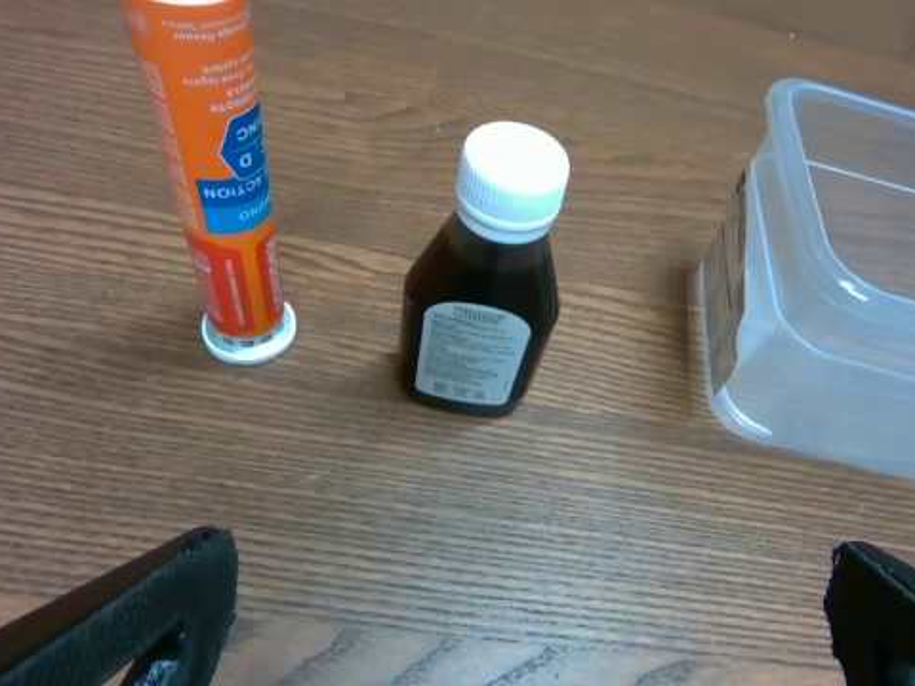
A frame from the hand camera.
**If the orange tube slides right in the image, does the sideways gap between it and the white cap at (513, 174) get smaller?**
Yes.

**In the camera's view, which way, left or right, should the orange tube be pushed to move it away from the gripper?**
Left.

